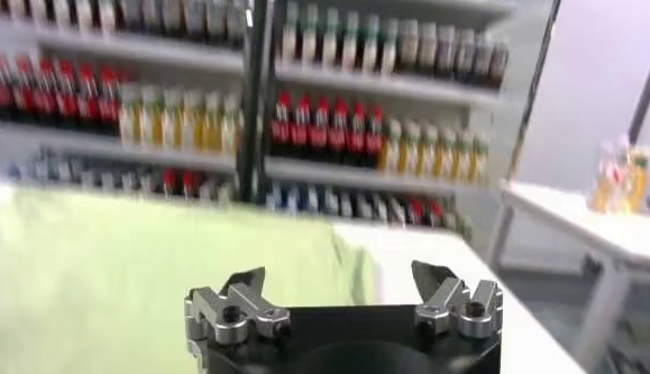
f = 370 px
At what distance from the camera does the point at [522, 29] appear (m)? 1.31 meters.
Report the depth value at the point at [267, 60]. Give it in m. 1.25 meters.
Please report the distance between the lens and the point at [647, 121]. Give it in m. 2.04 meters.
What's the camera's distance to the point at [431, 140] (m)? 1.43 meters.
